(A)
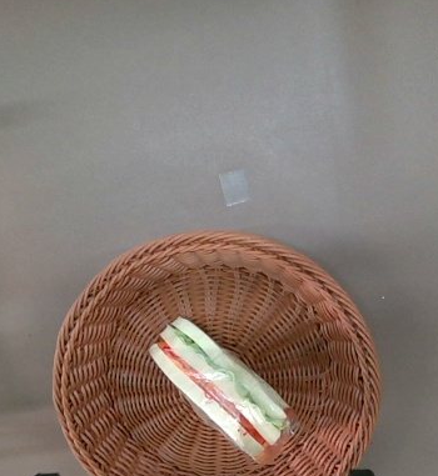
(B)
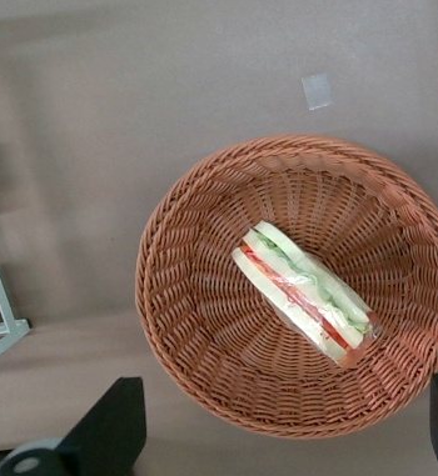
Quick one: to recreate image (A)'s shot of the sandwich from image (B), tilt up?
yes
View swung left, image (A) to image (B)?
yes
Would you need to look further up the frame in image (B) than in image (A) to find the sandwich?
yes
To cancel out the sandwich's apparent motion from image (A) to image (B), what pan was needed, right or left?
right
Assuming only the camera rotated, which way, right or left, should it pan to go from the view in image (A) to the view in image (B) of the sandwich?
left
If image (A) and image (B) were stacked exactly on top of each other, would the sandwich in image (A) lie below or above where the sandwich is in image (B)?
below
